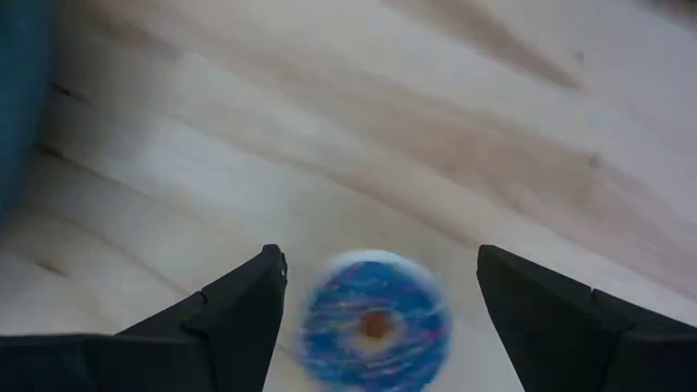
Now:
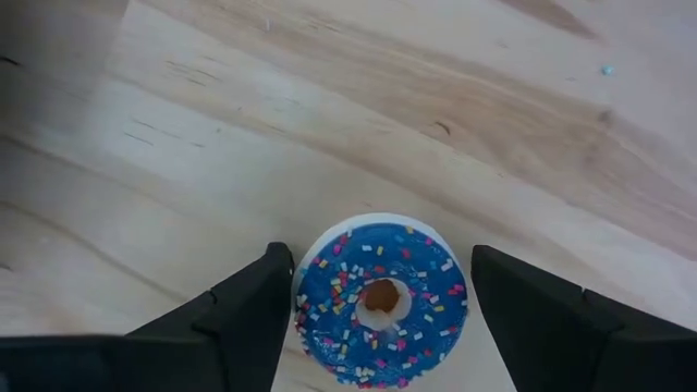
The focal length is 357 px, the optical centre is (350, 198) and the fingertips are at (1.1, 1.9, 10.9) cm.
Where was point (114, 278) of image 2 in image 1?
[150, 285]
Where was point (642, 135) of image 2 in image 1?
[626, 180]
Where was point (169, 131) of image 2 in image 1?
[206, 159]
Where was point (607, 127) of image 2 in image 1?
[594, 171]
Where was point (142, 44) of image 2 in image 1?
[190, 87]
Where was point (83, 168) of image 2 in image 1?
[131, 189]
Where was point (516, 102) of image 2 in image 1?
[513, 146]
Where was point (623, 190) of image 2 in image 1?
[614, 230]
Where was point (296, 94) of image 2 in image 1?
[317, 132]
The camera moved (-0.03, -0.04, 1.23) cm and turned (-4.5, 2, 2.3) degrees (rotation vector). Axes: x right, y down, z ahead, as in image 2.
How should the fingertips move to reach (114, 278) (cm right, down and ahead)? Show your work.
Same point in image 1: (150, 285)
Lens distortion: small
Corrected for the turn = (150, 285) rotated by (4.5, -2, -2.3) degrees = (140, 265)
Parallax in x = 140 - 114 = 26 px
Pixels from centre = 140 - 350 = -210 px
Depth = (focal length * move right - pixels from centre * move ahead) / parallax = (357 * (-0.03) - (-210) * 1.23) / 26 = (-10.71 - (-258.3)) / 26 = 247.59 / 26 = 9.5 cm
Right of the camera = (x - centre x) * depth / focal length = (114 - 350) * 9.5 / 357 = -6.3 cm
Down from the camera = (y - centre y) * depth / focal length = (278 - 198) * 9.5 / 357 = 2.1 cm
Offset = (right, down, depth) - fingertips = (-6.3, 2.1, 9.5) - (1.1, 1.9, 10.9) = (-7.4, 0.2, -1.4) cm
Would the fingertips close on that exact spot? no
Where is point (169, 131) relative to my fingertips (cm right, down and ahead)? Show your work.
Same point in image 1: (206, 159)
Lens distortion: small
Corrected for the turn = (206, 159) rotated by (4.5, -2, -2.3) degrees = (188, 136)
Parallax in x = 188 - 169 = 19 px
Pixels from centre = 188 - 350 = -162 px
Depth = (focal length * move right - pixels from centre * move ahead) / parallax = (357 * (-0.03) - (-162) * 1.23) / 19 = (-10.71 - (-199.26)) / 19 = 188.55 / 19 = 9.9 cm
Right of the camera = (x - centre x) * depth / focal length = (169 - 350) * 9.9 / 357 = -5.0 cm
Down from the camera = (y - centre y) * depth / focal length = (131 - 198) * 9.9 / 357 = -1.9 cm
Offset = (right, down, depth) - fingertips = (-5.0, -1.9, 9.9) - (1.1, 1.9, 10.9) = (-6.1, -3.8, -1.0) cm
Would the fingertips close on that exact spot? no
